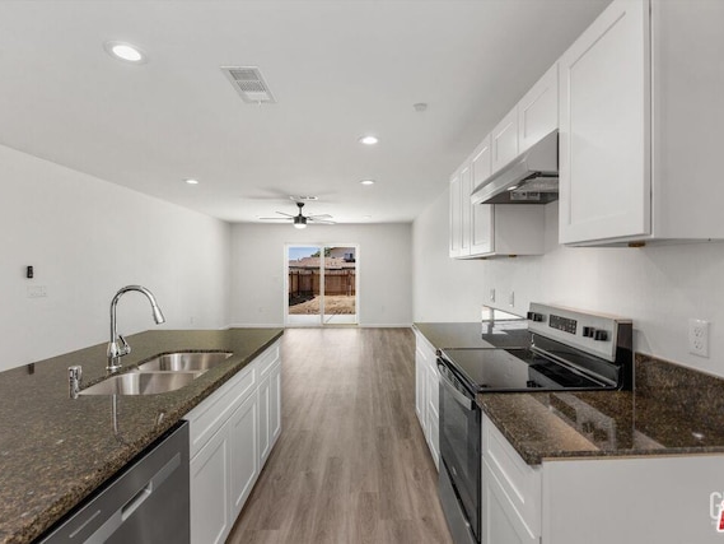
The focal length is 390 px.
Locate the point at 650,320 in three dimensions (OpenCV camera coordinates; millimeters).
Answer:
(1133, 189, 1481)

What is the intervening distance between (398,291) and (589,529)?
26.9 ft

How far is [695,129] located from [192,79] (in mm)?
2308

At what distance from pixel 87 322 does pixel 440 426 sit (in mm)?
4319

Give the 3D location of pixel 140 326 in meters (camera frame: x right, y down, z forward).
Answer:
(-3.18, 0.79, 5.63)

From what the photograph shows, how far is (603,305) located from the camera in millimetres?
1790

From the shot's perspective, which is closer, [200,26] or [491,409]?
[491,409]

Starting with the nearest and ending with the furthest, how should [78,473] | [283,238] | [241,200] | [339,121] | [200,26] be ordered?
[78,473] < [200,26] < [339,121] < [241,200] < [283,238]

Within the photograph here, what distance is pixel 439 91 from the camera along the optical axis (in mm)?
2280

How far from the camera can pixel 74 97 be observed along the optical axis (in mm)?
2463

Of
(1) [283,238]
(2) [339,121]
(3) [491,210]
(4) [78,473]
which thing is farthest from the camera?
(1) [283,238]

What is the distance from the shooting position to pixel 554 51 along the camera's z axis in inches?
73.2

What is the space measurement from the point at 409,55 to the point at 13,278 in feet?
13.1

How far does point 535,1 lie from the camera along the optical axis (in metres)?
1.52

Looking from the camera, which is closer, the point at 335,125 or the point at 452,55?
the point at 452,55

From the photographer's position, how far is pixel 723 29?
1.07 meters

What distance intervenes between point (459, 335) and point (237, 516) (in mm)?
1841

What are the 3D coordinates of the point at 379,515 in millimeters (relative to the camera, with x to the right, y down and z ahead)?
(105, 1405, 2225)

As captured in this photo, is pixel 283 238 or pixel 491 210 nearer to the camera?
pixel 491 210

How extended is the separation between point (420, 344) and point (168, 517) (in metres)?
2.21

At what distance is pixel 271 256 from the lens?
9.29 meters

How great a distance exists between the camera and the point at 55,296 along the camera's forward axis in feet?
13.4

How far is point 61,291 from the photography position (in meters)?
4.16
